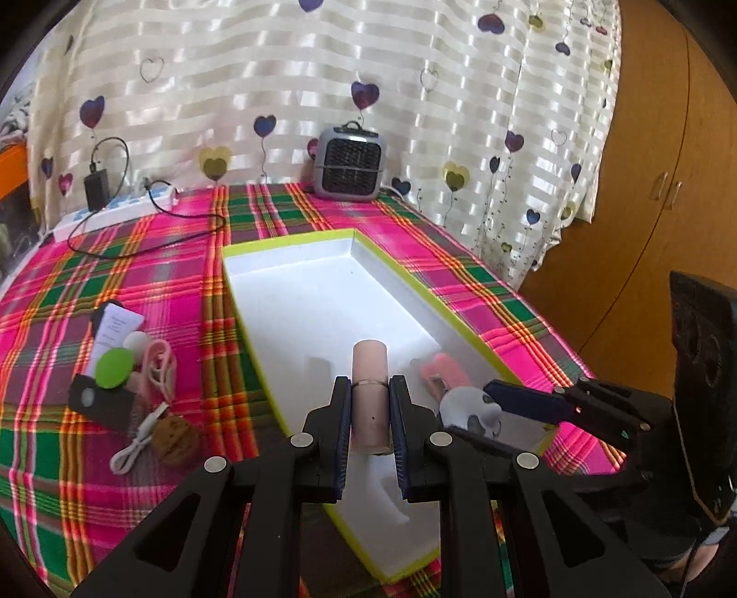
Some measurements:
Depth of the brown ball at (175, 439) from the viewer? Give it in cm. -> I'd estimate 11.5 cm.
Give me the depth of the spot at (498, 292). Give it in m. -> It's 0.332 m away.
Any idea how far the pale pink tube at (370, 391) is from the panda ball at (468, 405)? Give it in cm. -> It comes to 6.0 cm.
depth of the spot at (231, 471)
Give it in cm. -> 6.3 cm, roughly.
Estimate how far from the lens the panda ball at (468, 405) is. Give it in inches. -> Estimated at 5.5 in.
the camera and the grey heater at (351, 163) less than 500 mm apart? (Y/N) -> Y
